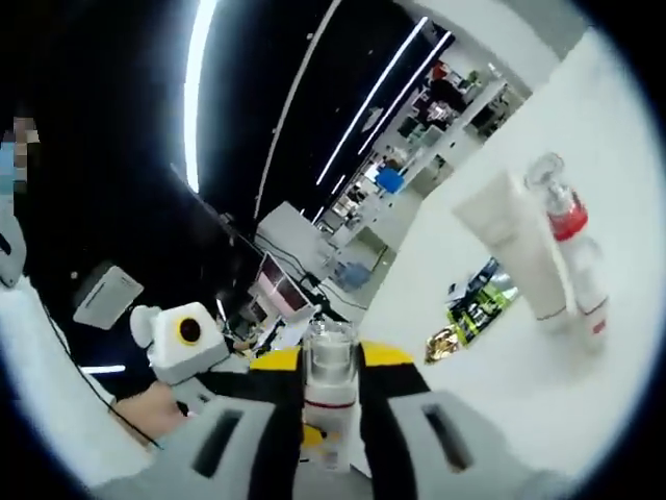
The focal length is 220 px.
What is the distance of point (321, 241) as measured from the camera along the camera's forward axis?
4412mm

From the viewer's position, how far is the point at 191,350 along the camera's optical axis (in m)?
0.144

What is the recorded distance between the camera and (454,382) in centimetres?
21.3

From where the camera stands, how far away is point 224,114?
1.855m

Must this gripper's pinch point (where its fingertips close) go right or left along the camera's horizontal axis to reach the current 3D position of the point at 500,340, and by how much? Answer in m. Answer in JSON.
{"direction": "right", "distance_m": 0.202}

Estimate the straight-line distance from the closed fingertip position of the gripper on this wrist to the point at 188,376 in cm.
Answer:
14.3

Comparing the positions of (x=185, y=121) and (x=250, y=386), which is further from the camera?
(x=185, y=121)

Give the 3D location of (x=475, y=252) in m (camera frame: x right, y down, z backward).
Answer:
(0.299, 0.008, -0.385)

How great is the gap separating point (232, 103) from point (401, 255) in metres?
2.331

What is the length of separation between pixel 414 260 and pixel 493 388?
522mm

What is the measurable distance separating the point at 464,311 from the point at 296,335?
51.0cm

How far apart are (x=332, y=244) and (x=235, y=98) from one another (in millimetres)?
2978

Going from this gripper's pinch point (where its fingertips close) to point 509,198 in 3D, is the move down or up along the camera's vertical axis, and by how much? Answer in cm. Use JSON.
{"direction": "up", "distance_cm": 9.1}

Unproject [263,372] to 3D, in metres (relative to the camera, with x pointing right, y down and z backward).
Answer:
(-0.029, 0.053, -0.081)

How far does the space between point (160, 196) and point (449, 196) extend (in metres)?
2.637

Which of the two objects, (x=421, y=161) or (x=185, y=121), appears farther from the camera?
(x=421, y=161)

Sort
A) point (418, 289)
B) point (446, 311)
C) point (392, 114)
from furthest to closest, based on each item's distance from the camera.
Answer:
point (392, 114) → point (418, 289) → point (446, 311)

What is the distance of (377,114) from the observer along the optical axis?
458.8 centimetres

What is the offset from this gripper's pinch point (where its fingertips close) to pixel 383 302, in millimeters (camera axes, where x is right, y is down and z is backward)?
(145, 106, -504)

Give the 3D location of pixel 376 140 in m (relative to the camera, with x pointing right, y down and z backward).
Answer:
(1.150, -2.805, -5.069)

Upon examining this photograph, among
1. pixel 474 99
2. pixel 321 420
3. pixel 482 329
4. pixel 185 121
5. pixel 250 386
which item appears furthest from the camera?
pixel 474 99

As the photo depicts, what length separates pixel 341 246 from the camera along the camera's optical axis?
3.796 metres

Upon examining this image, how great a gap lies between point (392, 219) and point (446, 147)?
124.3cm

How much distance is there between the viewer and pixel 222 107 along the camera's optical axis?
176.1 cm

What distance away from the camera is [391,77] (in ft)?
11.779

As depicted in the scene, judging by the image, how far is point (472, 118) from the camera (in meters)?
1.586
